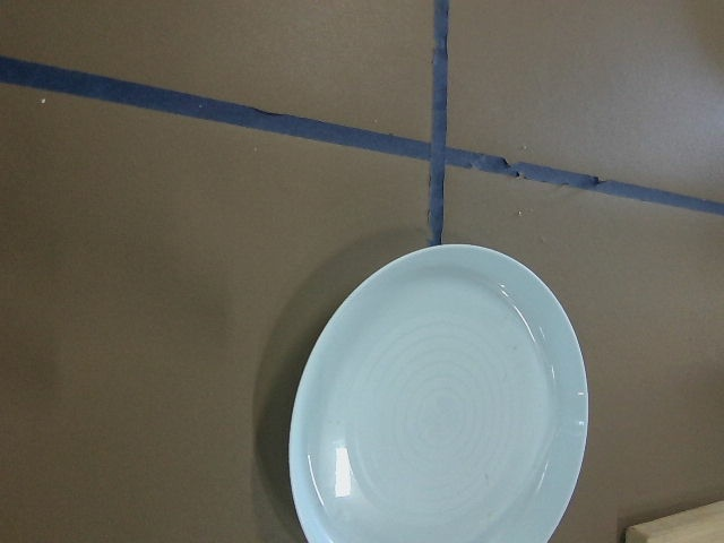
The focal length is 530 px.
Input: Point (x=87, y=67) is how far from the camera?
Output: 8.3 inches.
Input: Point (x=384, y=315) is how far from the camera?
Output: 10.6 inches.
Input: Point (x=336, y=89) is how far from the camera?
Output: 10.4 inches.
